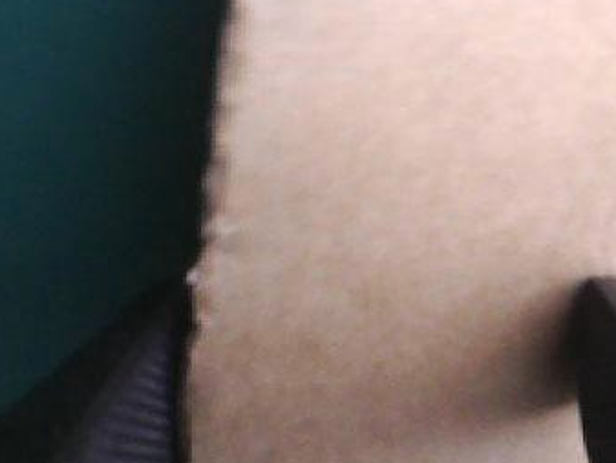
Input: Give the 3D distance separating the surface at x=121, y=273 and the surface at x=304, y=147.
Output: The distance from the surface at x=121, y=273 to the surface at x=304, y=147 is 0.051 meters.
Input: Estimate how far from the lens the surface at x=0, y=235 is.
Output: In camera coordinates, the surface at x=0, y=235 has a depth of 0.140 meters.
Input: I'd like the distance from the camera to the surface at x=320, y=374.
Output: The range from the camera to the surface at x=320, y=374 is 0.117 meters.
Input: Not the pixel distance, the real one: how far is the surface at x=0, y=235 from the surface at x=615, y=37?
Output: Going straight from the surface at x=0, y=235 to the surface at x=615, y=37 covers 0.092 meters.
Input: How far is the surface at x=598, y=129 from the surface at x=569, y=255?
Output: The surface at x=598, y=129 and the surface at x=569, y=255 sit about 0.018 meters from each other.
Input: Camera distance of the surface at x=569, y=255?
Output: As far as I can tell, the surface at x=569, y=255 is 0.118 meters from the camera.
